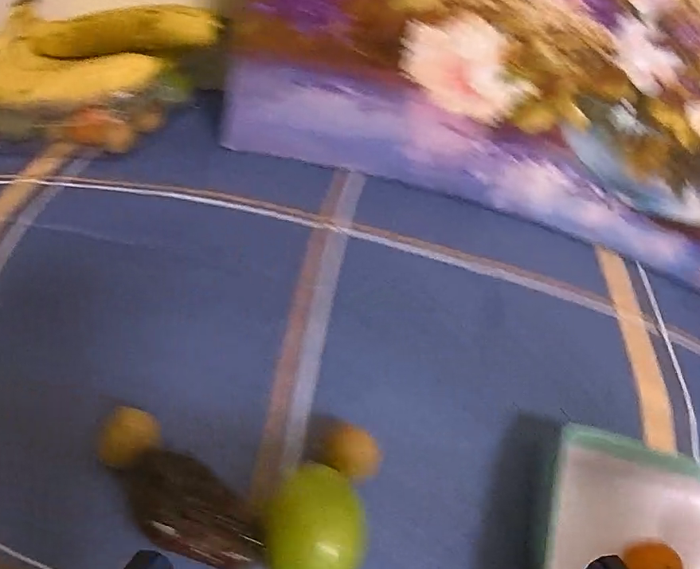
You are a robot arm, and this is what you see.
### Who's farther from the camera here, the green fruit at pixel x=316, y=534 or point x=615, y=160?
point x=615, y=160

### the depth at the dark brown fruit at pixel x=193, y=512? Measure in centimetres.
15.3

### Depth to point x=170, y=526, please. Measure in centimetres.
14.8

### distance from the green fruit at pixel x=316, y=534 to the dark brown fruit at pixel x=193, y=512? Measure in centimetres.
4.5

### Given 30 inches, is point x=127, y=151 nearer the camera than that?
Yes.

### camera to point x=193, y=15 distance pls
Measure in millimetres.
291

